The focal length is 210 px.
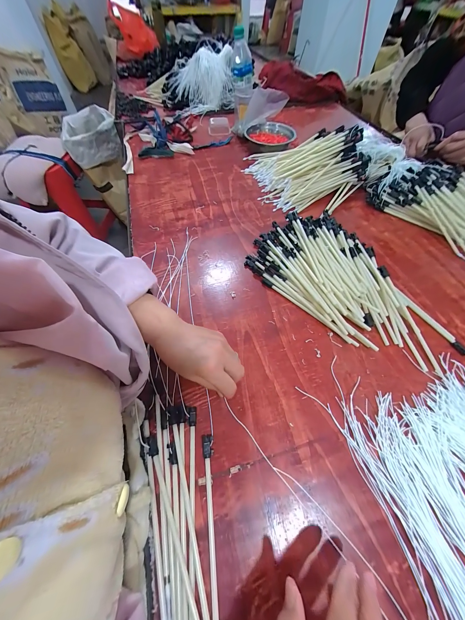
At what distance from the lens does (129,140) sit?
76.0cm

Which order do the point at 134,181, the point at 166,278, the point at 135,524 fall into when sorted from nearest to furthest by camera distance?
the point at 135,524 < the point at 166,278 < the point at 134,181

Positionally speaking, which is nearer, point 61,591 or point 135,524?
point 61,591

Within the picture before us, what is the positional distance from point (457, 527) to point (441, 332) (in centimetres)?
26.5

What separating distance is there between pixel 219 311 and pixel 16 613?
0.327 metres

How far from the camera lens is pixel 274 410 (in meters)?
0.300

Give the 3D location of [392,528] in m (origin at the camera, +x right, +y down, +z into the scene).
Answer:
(0.178, 0.243, 0.237)

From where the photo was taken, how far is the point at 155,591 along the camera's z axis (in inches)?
8.37

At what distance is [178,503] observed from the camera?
24.2 centimetres

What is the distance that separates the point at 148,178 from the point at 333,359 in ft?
2.237

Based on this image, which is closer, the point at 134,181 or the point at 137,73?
the point at 134,181

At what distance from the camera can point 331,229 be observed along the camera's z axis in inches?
17.73

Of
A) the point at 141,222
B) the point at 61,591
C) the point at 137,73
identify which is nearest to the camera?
the point at 61,591

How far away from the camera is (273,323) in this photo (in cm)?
37.3

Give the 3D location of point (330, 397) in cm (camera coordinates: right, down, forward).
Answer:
(14.3, 12.7, 31.0)

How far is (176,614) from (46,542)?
177 mm

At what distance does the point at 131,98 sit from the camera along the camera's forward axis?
40.60 inches

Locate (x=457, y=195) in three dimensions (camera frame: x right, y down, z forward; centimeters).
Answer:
(52.4, -26.7, 49.5)

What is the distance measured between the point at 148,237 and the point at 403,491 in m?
0.596

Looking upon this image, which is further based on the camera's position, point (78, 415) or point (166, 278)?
point (166, 278)

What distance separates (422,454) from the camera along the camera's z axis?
26.8cm

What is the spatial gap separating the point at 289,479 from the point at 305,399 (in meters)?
0.098

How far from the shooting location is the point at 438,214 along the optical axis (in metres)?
0.495
